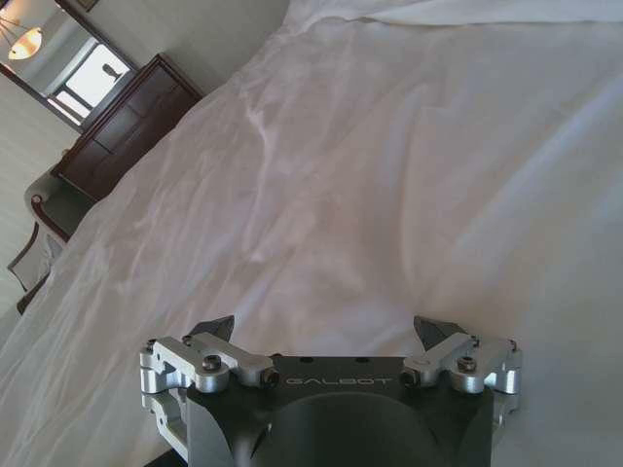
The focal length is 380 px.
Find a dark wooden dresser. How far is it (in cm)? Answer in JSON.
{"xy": [146, 111], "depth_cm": 268.9}
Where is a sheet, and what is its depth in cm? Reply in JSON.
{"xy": [384, 172], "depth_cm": 28.5}
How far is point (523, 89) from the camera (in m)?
0.239
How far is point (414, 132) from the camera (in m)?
0.285
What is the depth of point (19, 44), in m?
2.710
